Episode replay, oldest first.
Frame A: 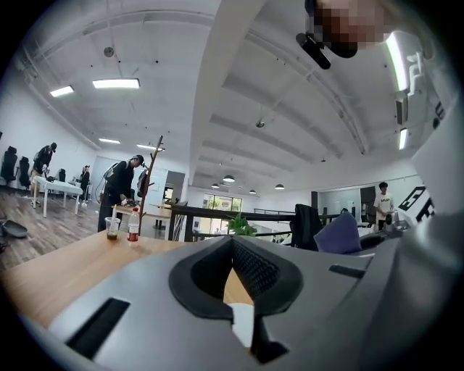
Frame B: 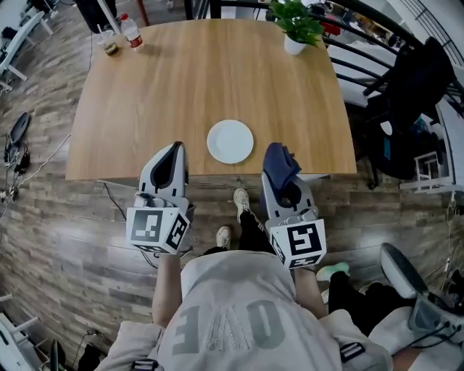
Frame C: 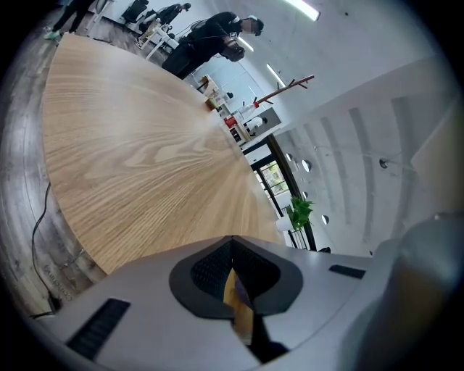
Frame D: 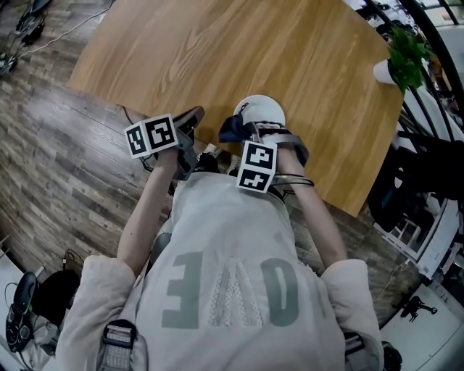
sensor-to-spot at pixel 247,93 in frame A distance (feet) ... 7.0
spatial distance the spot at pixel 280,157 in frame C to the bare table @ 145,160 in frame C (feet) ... 2.9
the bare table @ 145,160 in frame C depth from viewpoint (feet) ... 0.4
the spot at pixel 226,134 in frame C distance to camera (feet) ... 1.9
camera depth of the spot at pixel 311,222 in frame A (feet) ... 3.7
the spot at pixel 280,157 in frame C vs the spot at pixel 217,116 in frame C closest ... spot at pixel 217,116 in frame C
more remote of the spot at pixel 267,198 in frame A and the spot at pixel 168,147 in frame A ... spot at pixel 267,198 in frame A
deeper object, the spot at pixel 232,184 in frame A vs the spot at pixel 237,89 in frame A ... spot at pixel 232,184 in frame A
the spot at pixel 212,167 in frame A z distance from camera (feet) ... 20.2
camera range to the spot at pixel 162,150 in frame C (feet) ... 0.5
